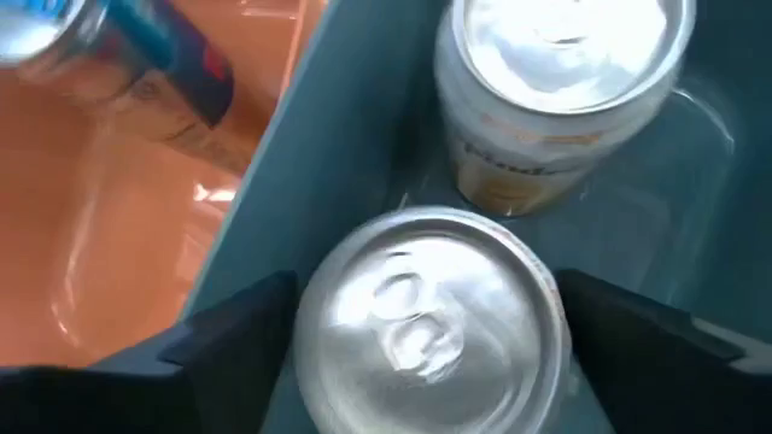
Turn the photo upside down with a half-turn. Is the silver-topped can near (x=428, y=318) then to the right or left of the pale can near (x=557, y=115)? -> right
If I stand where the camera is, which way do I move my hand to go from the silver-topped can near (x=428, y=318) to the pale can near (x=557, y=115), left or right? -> right
